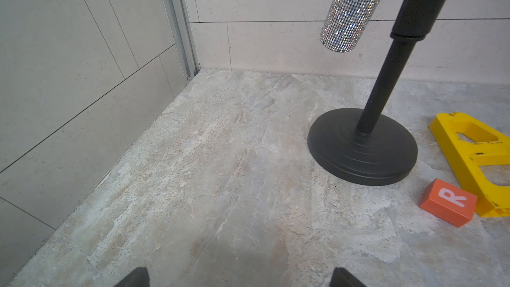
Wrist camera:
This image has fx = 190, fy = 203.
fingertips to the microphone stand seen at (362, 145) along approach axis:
5.8 in
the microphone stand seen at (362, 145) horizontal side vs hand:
Right
